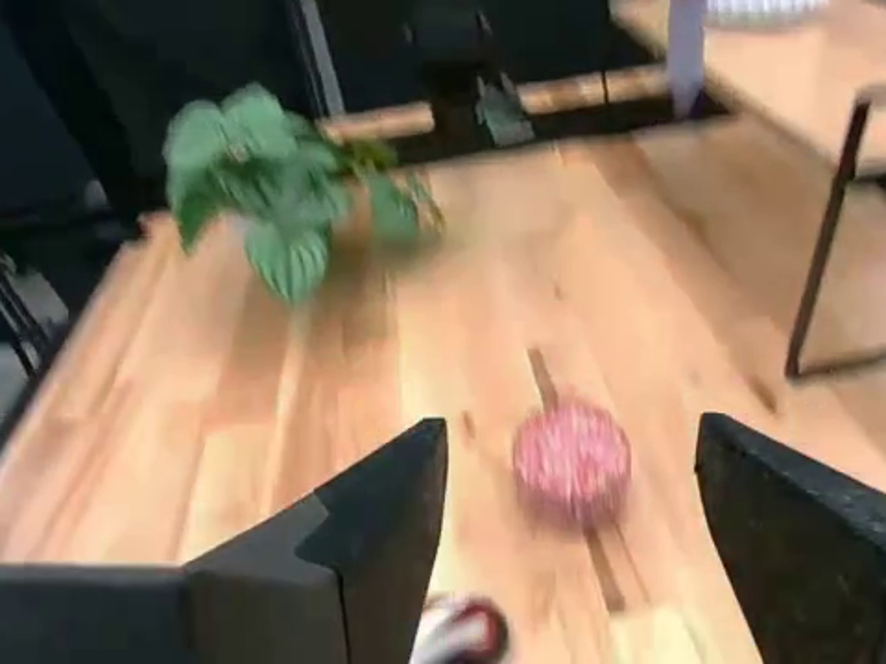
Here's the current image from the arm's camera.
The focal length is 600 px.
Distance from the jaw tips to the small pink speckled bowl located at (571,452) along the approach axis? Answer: 0.173 metres
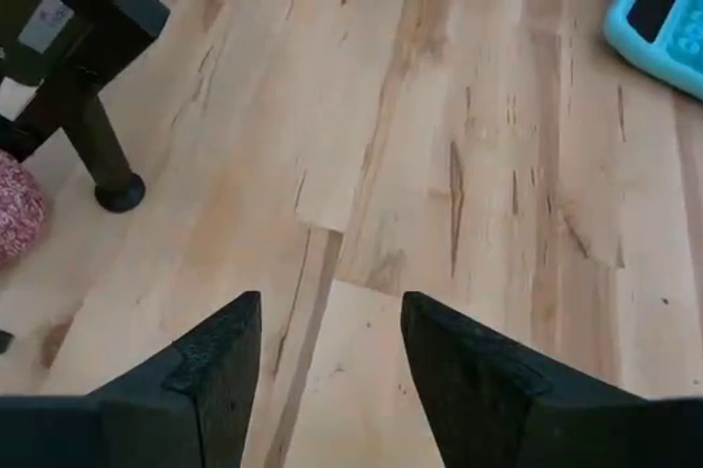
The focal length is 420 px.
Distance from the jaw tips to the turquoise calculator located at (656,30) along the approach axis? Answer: 0.266 metres
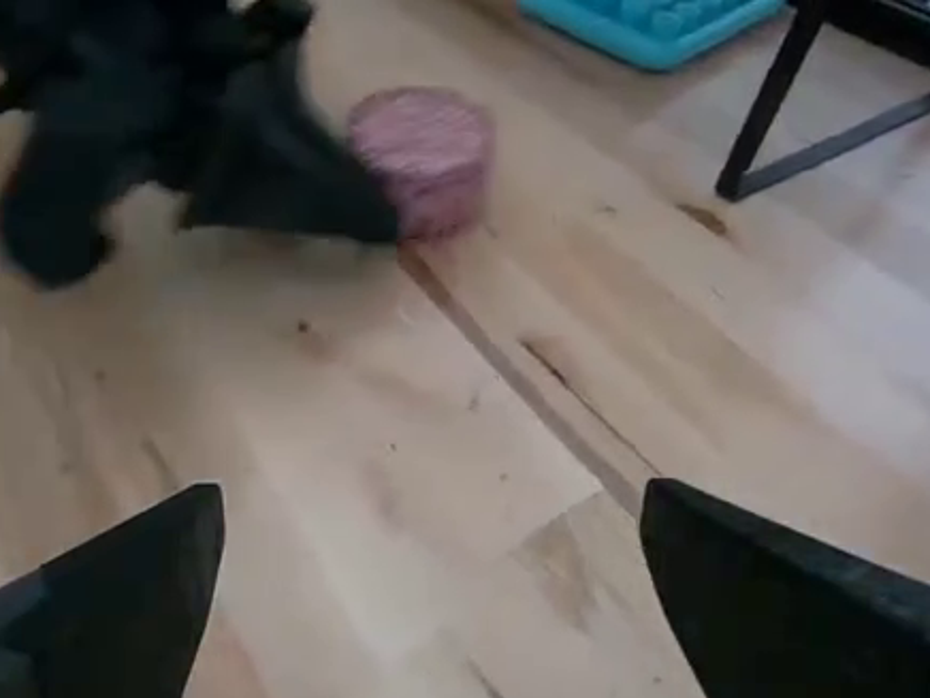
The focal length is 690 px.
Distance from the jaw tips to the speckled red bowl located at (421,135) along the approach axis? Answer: 0.201 metres
